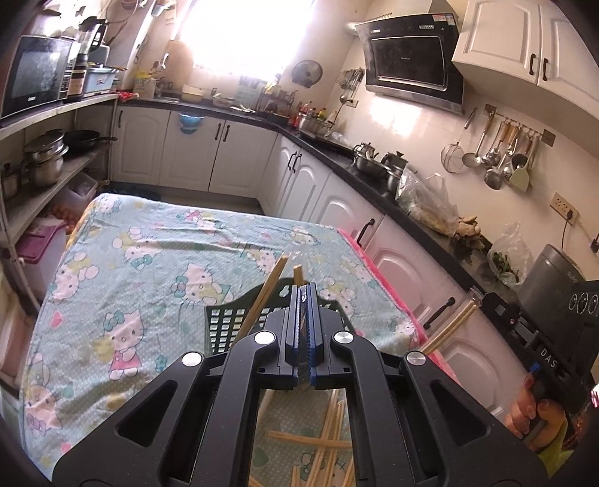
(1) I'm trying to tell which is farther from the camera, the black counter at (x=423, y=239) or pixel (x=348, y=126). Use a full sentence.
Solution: Comparing the black counter at (x=423, y=239) with pixel (x=348, y=126), the object at greater depth is pixel (x=348, y=126).
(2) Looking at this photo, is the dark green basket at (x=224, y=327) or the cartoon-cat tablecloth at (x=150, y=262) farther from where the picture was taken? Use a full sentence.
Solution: Between the dark green basket at (x=224, y=327) and the cartoon-cat tablecloth at (x=150, y=262), the one lying at greater depth is the cartoon-cat tablecloth.
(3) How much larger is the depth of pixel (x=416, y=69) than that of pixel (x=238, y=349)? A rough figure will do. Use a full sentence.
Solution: The camera's distance to pixel (x=416, y=69) is greater than its distance to pixel (x=238, y=349) by 90 cm.
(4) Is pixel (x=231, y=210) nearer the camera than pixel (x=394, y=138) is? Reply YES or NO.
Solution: NO
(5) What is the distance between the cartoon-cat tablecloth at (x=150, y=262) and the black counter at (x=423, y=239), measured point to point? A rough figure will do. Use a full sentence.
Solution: Taking depth into account, the cartoon-cat tablecloth at (x=150, y=262) and the black counter at (x=423, y=239) are 67 cm apart.
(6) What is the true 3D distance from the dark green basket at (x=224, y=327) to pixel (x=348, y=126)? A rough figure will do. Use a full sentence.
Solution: The distance separating the dark green basket at (x=224, y=327) and pixel (x=348, y=126) is roughly 195 cm.
